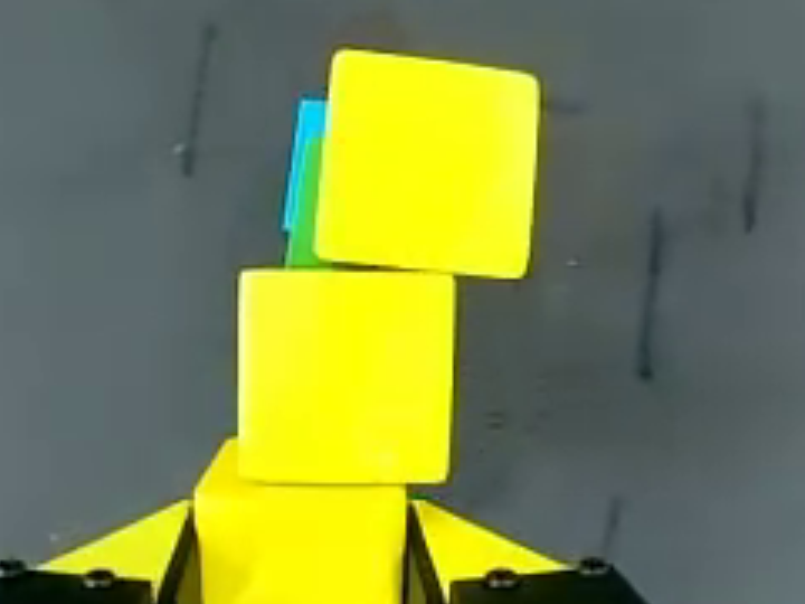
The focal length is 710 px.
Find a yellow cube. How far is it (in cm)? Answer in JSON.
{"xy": [427, 152], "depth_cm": 9.8}
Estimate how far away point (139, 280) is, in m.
0.187
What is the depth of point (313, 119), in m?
0.157
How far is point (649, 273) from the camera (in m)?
0.182
